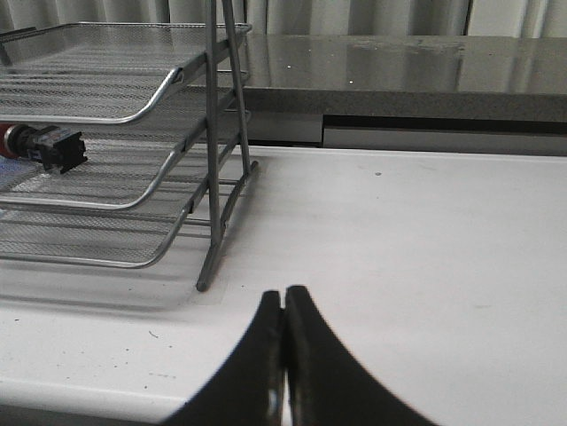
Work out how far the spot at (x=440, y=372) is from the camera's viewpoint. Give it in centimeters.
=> Its depth is about 31.6 centimeters.
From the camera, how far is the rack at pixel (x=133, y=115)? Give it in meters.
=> Approximately 0.311 meters.
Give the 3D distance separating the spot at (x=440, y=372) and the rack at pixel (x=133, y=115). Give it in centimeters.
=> Around 28.6 centimeters, point to point.
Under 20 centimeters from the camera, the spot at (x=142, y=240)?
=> Nope
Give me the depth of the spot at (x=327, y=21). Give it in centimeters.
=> It's 126.0 centimeters away.
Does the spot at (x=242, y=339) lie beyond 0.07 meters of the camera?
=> Yep
